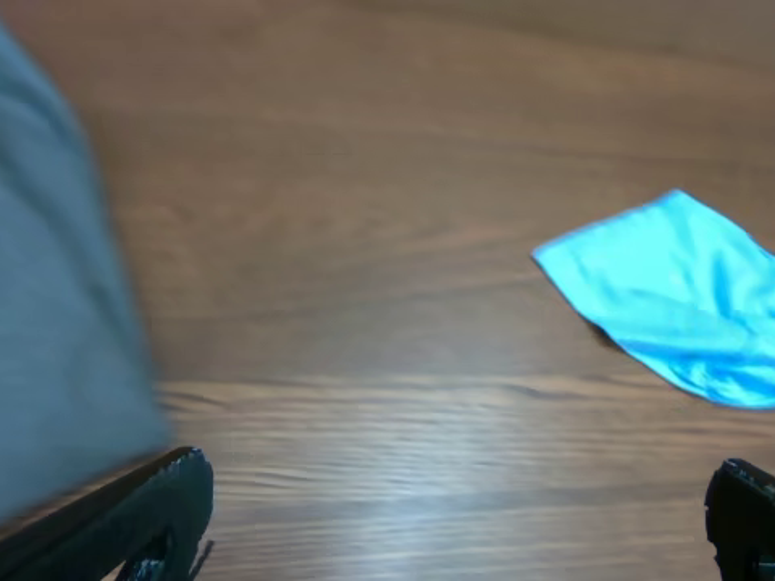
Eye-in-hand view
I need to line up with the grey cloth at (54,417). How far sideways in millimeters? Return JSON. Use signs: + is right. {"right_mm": -181}
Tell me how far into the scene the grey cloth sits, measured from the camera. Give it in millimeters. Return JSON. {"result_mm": 230}
